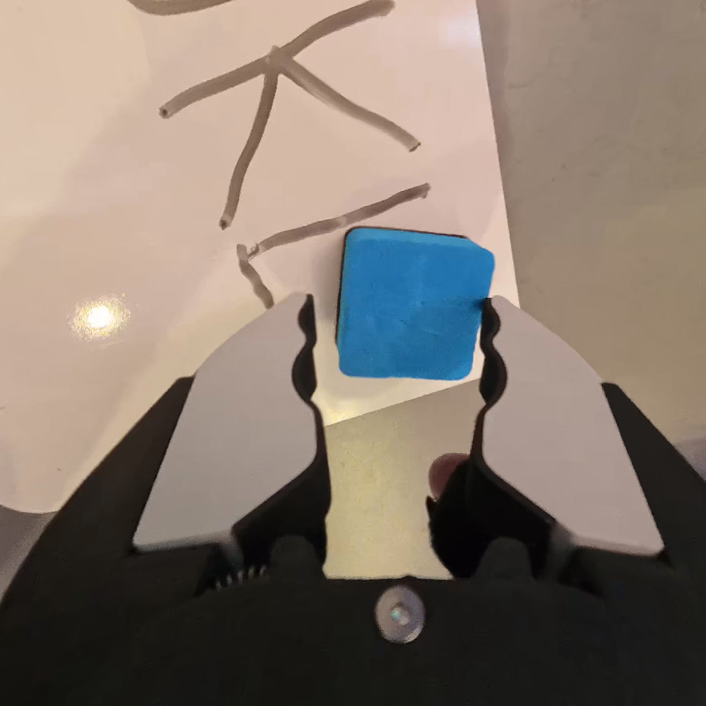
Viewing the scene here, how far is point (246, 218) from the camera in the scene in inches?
5.74

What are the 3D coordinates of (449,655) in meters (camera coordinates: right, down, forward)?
(0.011, 0.033, 0.048)

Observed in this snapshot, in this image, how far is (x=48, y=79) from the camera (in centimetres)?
12.6

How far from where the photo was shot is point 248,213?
0.145 meters

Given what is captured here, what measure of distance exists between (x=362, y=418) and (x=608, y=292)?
0.120m

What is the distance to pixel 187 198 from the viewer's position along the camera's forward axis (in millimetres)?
142

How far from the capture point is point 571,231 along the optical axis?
6.01 inches

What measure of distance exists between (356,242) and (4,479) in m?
0.171

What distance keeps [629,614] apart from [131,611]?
6.3 centimetres

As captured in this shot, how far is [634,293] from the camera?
16.6cm

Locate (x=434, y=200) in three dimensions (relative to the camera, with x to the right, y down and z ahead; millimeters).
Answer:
(31, -56, 145)

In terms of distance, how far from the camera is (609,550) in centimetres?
5.9

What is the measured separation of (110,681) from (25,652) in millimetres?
14

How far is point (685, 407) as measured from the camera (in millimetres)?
197

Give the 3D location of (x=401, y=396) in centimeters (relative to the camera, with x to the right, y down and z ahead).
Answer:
(2.3, 1.8, 18.3)

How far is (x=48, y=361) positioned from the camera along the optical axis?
0.545 ft
